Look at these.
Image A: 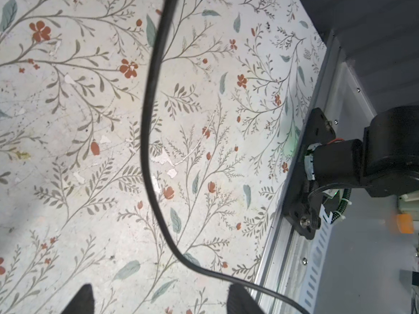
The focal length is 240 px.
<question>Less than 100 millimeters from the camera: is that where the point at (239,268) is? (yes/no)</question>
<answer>No.</answer>
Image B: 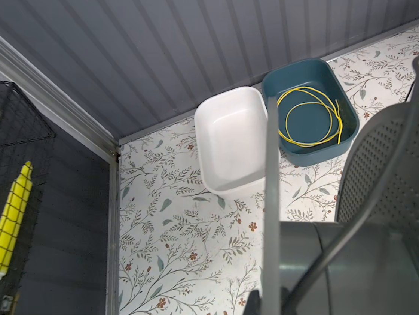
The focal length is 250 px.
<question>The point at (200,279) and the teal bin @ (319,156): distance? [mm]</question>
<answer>314 millimeters.</answer>
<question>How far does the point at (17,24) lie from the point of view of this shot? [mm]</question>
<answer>548 millimeters.</answer>
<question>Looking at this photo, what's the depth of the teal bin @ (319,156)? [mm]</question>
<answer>458 millimeters.</answer>
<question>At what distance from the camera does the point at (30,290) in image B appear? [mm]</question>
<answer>472 millimeters.</answer>
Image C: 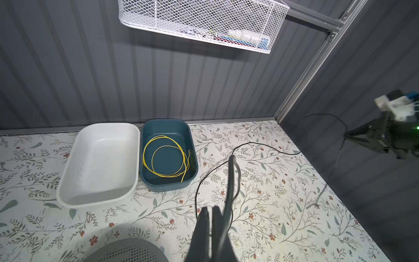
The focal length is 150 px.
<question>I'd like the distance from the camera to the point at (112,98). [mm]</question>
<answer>513 millimeters.</answer>
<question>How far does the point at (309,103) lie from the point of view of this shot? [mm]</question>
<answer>742 millimeters.</answer>
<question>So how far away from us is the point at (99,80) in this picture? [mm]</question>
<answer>458 millimeters.</answer>
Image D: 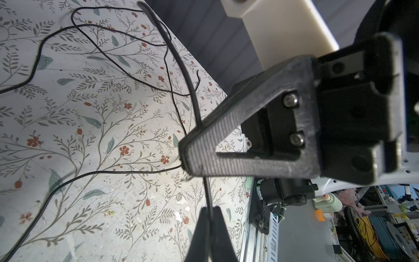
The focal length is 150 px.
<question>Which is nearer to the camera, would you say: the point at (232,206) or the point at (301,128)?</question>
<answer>The point at (301,128).</answer>
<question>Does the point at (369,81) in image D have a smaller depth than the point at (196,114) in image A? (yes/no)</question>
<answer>Yes.</answer>
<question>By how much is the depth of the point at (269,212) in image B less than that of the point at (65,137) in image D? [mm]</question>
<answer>147 millimeters.</answer>
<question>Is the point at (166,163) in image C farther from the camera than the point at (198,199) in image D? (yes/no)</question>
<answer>Yes.</answer>
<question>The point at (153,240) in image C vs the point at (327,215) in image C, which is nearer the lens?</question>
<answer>The point at (153,240) in image C.</answer>
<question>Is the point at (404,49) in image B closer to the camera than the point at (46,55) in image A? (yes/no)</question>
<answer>No.</answer>
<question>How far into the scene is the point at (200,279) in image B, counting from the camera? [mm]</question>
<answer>485 millimeters.</answer>
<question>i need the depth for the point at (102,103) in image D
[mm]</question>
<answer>270 millimeters.</answer>
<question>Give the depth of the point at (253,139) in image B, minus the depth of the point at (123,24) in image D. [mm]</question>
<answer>202 millimeters.</answer>
